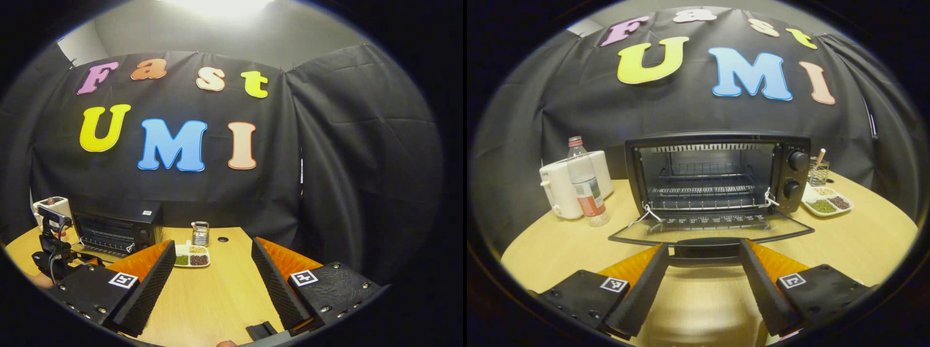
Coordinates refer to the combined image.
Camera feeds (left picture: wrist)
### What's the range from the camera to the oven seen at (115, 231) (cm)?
The oven seen at (115, 231) sits about 46.4 centimeters away.

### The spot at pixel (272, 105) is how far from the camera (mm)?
The camera is 932 millimeters from the spot at pixel (272, 105).

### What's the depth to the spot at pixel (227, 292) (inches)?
I'd estimate 12.6 inches.

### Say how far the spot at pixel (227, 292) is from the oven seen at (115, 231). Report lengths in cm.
Just about 50.6 centimeters.

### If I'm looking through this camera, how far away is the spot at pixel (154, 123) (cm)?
I'd say 70.1 centimeters.

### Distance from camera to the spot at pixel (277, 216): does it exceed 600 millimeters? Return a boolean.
True

